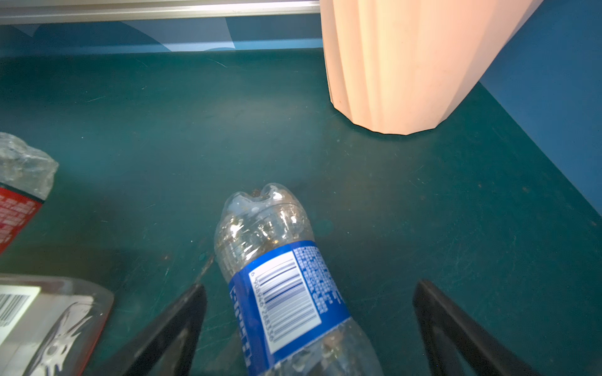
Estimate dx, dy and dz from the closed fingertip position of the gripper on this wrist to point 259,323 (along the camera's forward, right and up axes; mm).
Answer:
(0, -19, -13)

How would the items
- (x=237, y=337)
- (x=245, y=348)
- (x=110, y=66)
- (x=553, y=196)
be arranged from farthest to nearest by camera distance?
(x=110, y=66) → (x=553, y=196) → (x=237, y=337) → (x=245, y=348)

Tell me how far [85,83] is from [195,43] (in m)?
0.181

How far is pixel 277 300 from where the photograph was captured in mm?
97

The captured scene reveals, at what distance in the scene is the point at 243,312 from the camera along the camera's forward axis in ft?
0.335

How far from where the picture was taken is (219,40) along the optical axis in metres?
0.378

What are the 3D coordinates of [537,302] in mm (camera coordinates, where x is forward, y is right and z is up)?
(143, 159, -83)

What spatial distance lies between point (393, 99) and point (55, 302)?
0.274m

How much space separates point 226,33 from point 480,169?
416mm

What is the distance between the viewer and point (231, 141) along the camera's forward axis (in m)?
0.247

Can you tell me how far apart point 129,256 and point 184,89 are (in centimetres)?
23.2

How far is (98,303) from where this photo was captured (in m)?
0.141

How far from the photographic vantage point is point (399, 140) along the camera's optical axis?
238 mm

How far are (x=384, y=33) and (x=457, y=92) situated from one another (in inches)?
3.67

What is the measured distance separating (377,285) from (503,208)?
0.439ft

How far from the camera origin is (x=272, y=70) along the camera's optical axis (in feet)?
1.109

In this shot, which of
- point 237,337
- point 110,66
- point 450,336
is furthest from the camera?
point 110,66

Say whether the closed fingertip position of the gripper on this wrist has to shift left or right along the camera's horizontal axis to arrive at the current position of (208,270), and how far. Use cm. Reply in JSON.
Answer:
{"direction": "left", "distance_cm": 7.2}

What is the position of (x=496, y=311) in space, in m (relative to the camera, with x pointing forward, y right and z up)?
(0.141, 0.129, -0.087)

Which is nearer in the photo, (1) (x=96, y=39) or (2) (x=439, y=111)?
(2) (x=439, y=111)

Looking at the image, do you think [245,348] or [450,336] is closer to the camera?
[450,336]

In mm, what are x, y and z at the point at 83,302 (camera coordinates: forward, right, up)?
(132, -138, -76)

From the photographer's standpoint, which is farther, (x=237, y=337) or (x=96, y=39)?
(x=96, y=39)

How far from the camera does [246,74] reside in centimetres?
33.4

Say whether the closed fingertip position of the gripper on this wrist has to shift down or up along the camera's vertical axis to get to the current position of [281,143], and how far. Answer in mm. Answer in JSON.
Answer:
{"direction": "up", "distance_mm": 81}

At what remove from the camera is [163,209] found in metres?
0.195

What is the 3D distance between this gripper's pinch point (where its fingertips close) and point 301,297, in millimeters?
6
